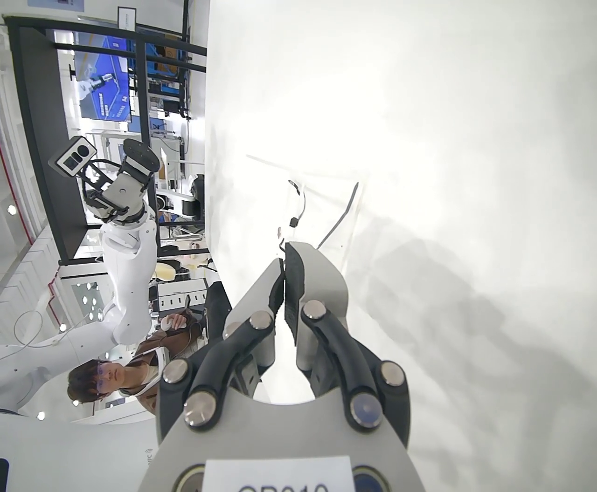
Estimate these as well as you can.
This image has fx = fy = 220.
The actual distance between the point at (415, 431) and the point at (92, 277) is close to 225.2 in.
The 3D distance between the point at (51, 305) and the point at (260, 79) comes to 209.3 in.
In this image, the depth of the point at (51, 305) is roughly 139.8 in.
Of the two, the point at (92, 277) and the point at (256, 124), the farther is the point at (92, 277).
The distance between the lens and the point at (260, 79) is 9.8 in.
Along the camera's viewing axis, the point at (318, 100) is 6.3 in out.
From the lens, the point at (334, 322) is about 3.0 in away.
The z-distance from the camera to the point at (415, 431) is 4.6 in.
